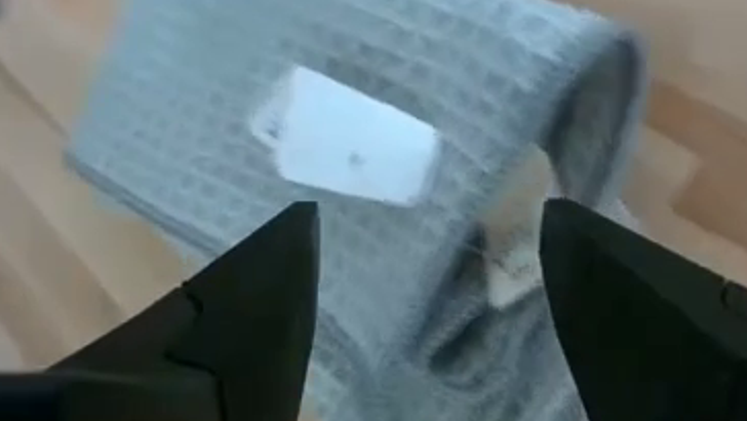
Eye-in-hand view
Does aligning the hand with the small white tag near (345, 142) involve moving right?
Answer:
no
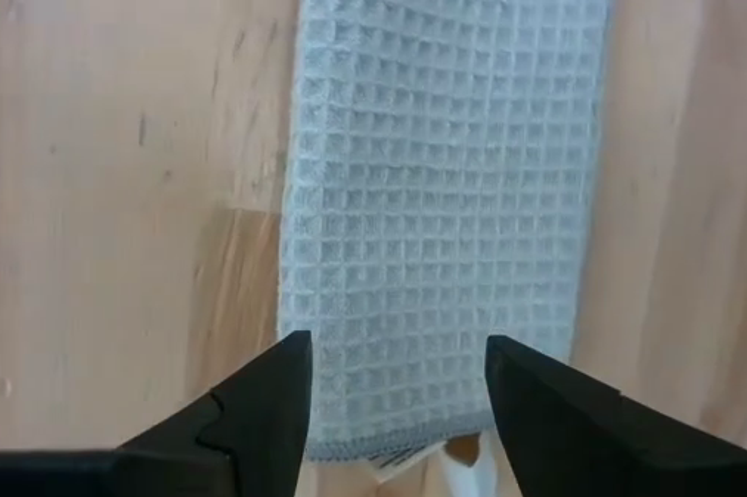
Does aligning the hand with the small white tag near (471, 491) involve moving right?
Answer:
yes
